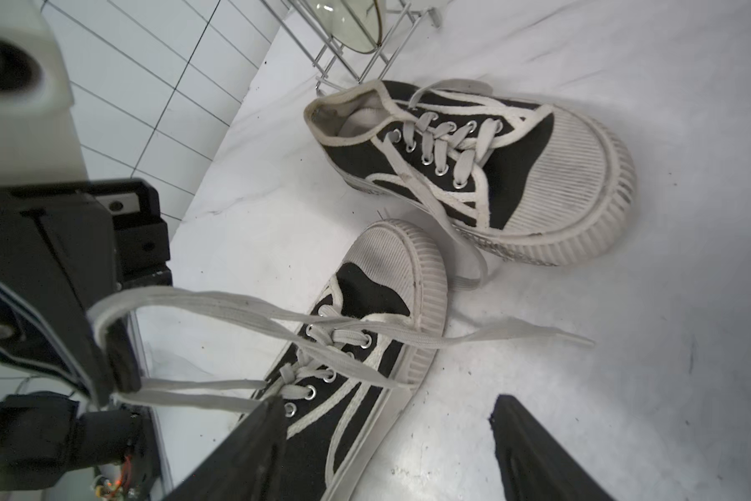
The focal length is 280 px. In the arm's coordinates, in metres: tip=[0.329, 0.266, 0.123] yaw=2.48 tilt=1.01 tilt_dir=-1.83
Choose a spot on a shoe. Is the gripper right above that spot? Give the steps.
Shoe: pixel (527, 173)
Going straight down, the gripper lands at: (480, 401)
Offset right in the image ≈ 0.055 m
Offset up in the image ≈ 0.112 m
Image right, in the arm's axes = (cos(yaw), sin(yaw)) = (cos(2.48), sin(2.48)) = (-0.789, 0.614)
Image up, in the arm's axes = (-sin(yaw), cos(yaw)) = (-0.614, -0.789)
Move = offset right × image right + offset up × image up = 0.055 × (-0.789, 0.614) + 0.112 × (-0.614, -0.789) = (-0.112, -0.055) m
Goal = tip + move = (0.329, 0.266) + (-0.112, -0.055) = (0.217, 0.211) m
Distance to move = √((-0.112)² + (-0.055)²) = 0.125 m
Lined up (within 0.02 m)? 0.125 ≥ 0.02, so no
